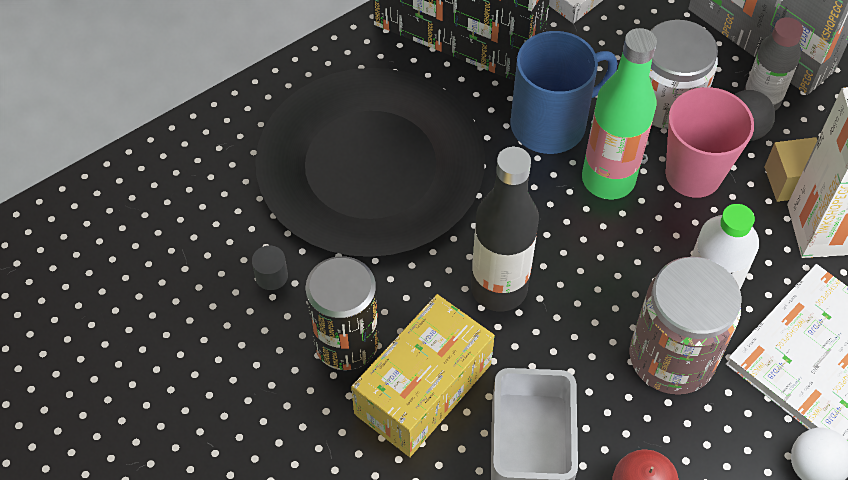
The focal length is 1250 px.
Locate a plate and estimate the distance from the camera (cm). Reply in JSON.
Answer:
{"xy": [370, 162], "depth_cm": 139.3}

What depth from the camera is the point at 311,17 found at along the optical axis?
2637mm

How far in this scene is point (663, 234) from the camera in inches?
53.20

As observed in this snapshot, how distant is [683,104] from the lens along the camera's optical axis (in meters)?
1.335

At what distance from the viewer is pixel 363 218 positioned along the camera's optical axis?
1.355m

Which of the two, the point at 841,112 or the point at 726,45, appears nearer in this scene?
the point at 841,112

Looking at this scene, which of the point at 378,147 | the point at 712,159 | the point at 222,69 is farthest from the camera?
the point at 222,69

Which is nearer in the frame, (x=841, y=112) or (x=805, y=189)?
(x=841, y=112)

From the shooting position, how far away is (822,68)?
55.85 inches

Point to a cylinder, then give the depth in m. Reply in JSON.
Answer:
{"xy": [270, 267], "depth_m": 1.288}

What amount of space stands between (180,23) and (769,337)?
1.699 m

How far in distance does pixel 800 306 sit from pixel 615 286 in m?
0.189

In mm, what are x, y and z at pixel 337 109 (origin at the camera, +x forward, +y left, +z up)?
(1427, 98, 149)

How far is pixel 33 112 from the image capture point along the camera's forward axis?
250.4 centimetres

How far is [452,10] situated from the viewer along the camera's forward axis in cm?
141.0

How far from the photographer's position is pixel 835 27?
135.0cm

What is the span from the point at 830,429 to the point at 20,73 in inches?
74.68

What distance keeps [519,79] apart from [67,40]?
5.045 ft

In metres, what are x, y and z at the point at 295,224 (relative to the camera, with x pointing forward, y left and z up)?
(1.339, 0.137, 0.017)
